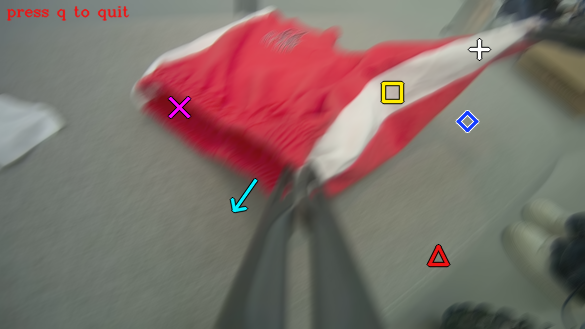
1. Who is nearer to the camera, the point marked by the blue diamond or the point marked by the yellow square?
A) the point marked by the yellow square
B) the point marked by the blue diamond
A)
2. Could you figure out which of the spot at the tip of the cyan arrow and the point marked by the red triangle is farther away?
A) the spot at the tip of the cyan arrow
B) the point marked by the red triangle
B)
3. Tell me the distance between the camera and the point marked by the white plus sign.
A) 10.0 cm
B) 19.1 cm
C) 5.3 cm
B)
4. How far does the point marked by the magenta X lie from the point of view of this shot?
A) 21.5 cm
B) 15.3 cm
A)
